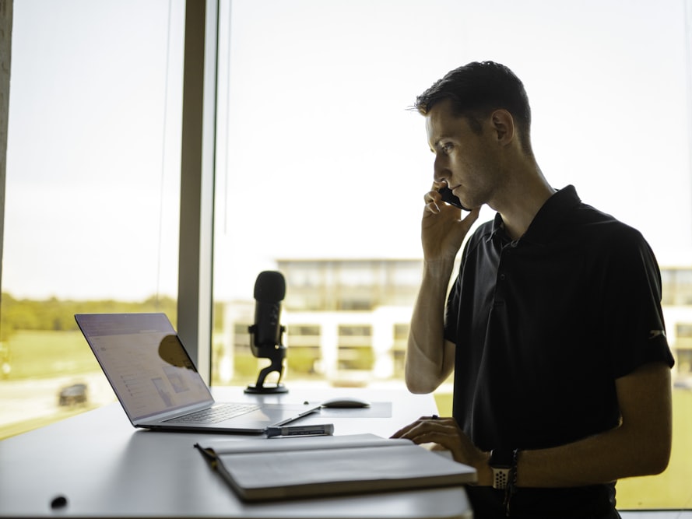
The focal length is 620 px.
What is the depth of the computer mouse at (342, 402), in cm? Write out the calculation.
Edges: (321, 404), (369, 404)
Actual span parallel to the image plane: about 12.9 cm
Span in the image = 369 - 321 = 48 px
Depth = focal length * actual span / span in the image = 620 * 12.9 / 48 = 166.6 cm
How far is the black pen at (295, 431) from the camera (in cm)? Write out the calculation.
Edges: (265, 432), (333, 429)
Actual span parallel to the image plane: about 13.3 cm
Span in the image = sqrt((333 - 265)^2 + (432 - 429)^2) = 68 px
Depth = focal length * actual span / span in the image = 620 * 13.3 / 68 = 121.3 cm
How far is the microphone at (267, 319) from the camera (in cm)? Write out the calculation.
Edges: (268, 270), (265, 358)
Actual span parallel to the image plane: about 28.5 cm
Span in the image = sqrt((268 - 265)^2 + (358 - 270)^2) = 88 px
Depth = focal length * actual span / span in the image = 620 * 28.5 / 88 = 200.8 cm
